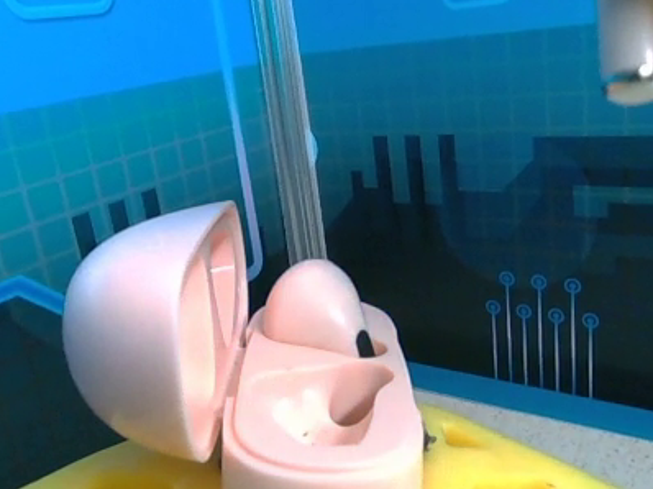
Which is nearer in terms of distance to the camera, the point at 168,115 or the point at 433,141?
the point at 168,115

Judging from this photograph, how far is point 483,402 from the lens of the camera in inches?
29.79

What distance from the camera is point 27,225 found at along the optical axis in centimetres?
56.1

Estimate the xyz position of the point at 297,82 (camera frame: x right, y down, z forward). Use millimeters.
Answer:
(-36, -204, 798)

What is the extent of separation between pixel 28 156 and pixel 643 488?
62.7cm

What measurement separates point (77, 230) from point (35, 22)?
7.60 inches

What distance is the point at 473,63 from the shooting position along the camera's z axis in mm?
681

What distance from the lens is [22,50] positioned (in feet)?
1.778

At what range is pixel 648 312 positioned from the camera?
67.5 centimetres

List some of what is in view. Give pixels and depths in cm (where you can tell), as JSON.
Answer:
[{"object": "pink charging case", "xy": [320, 478], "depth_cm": 6.3}, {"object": "pale earbud", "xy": [629, 7]}]

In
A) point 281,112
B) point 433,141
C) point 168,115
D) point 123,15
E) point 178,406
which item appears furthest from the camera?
point 281,112

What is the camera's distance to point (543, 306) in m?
0.738

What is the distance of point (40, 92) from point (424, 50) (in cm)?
40.2

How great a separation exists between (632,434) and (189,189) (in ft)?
1.763

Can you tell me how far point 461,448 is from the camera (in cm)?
8.3

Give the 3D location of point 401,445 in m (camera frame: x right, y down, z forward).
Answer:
(0.008, 0.020, 0.066)

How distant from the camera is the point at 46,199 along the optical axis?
0.574 meters

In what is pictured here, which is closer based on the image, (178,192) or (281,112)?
(178,192)
